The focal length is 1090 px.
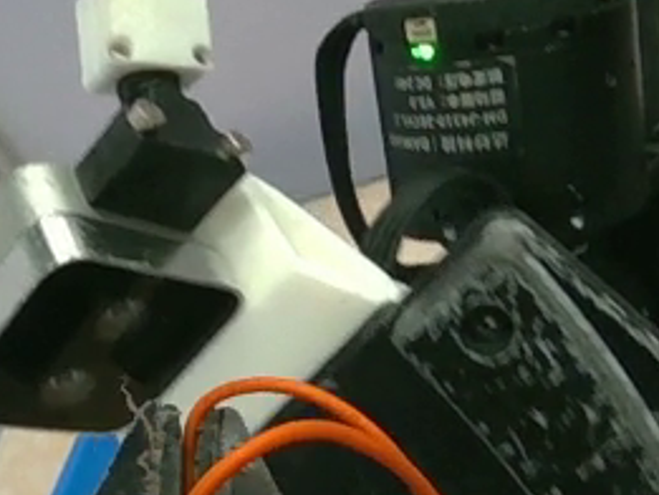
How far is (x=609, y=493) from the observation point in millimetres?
143

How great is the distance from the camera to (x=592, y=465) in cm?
14.4

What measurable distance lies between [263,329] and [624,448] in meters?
0.064

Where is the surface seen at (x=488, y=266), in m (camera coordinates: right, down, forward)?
(0.021, 0.003, 0.151)

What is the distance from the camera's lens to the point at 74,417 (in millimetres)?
185

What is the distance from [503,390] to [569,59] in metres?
0.100

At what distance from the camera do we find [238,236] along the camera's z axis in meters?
0.183

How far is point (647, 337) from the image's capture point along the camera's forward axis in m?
0.158

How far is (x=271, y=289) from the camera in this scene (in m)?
0.182

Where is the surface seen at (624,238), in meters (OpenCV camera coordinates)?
(0.071, -0.002, 0.280)

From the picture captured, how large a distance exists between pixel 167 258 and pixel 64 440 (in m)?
0.779

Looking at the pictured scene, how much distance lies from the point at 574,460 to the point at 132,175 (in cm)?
7.6

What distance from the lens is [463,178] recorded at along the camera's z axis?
9.25 inches

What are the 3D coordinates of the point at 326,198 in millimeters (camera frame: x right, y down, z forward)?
(-6, -44, 997)

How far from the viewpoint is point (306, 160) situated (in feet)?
3.407

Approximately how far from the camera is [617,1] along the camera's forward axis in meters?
0.234

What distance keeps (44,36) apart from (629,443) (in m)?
0.908

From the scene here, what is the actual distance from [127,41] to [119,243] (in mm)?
32
